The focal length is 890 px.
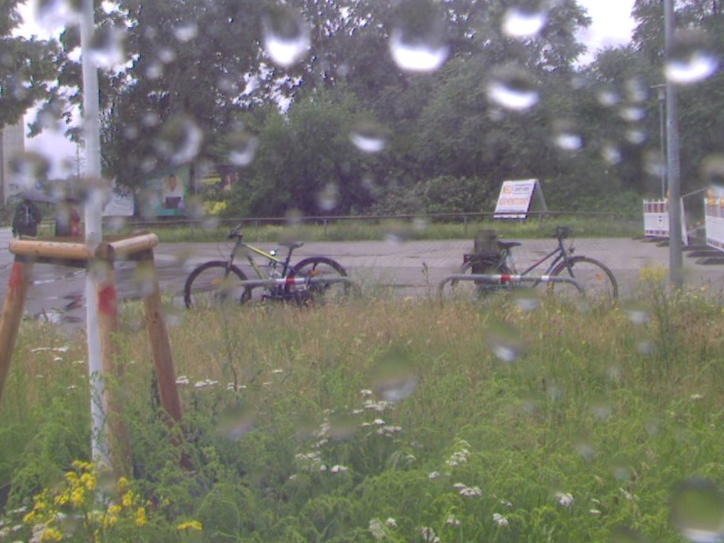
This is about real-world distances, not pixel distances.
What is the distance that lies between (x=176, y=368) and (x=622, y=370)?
300cm

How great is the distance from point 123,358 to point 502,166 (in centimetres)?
3991

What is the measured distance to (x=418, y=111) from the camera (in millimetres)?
47343

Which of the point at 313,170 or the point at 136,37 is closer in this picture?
the point at 313,170

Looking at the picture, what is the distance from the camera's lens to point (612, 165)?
1550 inches

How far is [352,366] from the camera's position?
20.5 feet

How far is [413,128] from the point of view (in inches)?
1816

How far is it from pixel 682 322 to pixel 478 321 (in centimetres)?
160

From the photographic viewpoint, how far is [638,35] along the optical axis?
43535 mm

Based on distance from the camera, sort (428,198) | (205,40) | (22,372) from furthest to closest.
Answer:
(205,40), (428,198), (22,372)

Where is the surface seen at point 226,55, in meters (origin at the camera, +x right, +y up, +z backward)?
(-7.62, 11.70, -49.43)

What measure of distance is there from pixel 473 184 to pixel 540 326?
32491 mm

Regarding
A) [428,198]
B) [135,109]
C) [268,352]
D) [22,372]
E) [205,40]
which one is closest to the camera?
[22,372]

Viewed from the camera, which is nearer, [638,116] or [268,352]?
[268,352]

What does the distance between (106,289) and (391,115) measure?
168ft

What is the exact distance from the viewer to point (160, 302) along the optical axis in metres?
3.57

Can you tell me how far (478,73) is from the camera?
145 feet

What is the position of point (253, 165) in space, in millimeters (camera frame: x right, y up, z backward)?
(-5251, 4929, -42585)

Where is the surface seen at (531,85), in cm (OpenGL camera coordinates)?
(869, 920, -4584)

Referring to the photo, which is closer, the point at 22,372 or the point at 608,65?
the point at 22,372

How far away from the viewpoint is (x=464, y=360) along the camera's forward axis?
20.7 ft

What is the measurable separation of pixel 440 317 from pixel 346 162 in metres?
33.2

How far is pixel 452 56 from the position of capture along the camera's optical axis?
51.9 metres
